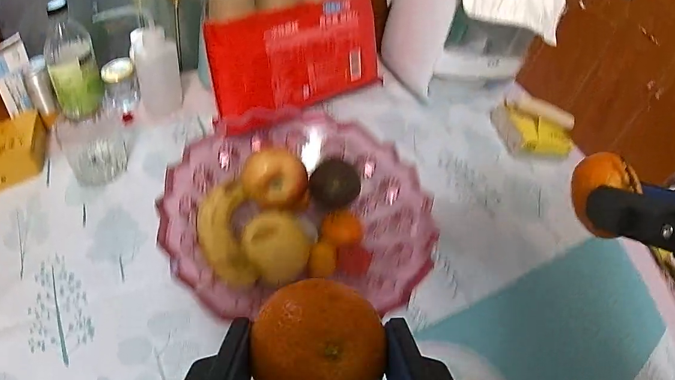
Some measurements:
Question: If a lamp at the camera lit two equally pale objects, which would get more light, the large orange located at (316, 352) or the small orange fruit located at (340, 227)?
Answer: the large orange

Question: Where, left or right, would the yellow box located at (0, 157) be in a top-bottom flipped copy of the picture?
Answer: left

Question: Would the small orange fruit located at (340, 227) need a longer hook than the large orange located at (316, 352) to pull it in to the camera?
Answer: yes

